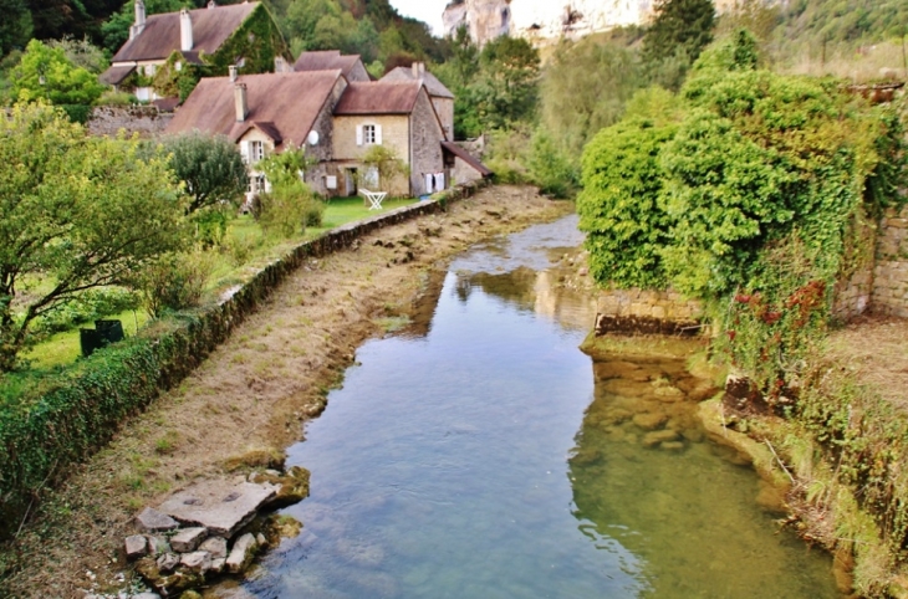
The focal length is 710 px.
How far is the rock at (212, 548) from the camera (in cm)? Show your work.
Opposite edges: (197, 548), (227, 548)
Physical span ≈ 37.5 cm
Span in pixels = 227 - 197 = 30 px
Distance from the camera = focal length * physical span / span in pixels = 710 * 37.5 / 30 = 887.5 cm
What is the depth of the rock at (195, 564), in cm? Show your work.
Opposite edges: (180, 562), (211, 562)
Physical span ≈ 37.8 cm
Span in pixels = 211 - 180 = 31 px
Distance from the camera = focal length * physical span / span in pixels = 710 * 37.8 / 31 = 865.7 cm
